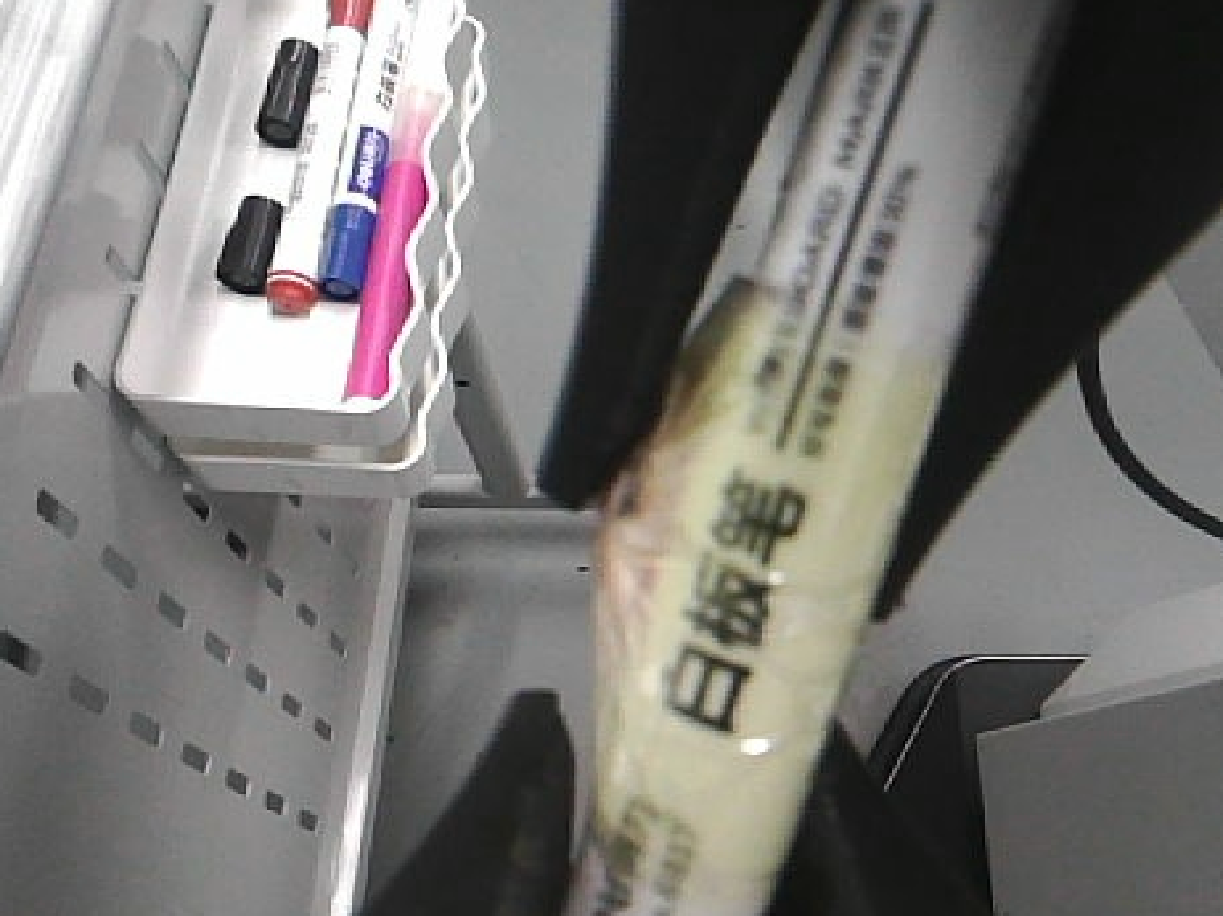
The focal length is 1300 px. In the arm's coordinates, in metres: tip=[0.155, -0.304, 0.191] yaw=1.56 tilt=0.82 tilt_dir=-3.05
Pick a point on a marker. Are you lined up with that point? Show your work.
Marker: pixel (361, 173)
Where the gripper would land if it went straight down: (666, 795)
Offset right in the picture ~ -0.124 m
Offset up in the picture ~ 0.241 m
Picture right, in the arm's axes = (cos(yaw), sin(yaw)) = (cos(1.56), sin(1.56)) = (0.011, 1.000)
Picture up, in the arm's axes = (-sin(yaw), cos(yaw)) = (-1.000, 0.011)
Move = offset right * picture right + offset up * picture up = -0.124 * (0.011, 1.000) + 0.241 * (-1.000, 0.011) = (-0.242, -0.121) m
New position = tip + move = (0.155, -0.304) + (-0.242, -0.121) = (-0.087, -0.425) m
Length of the move = sqrt((-0.242)**2 + (-0.121)**2) = 0.271 m
Lined up (within 0.02 m)? 0.271 >= 0.02, so no
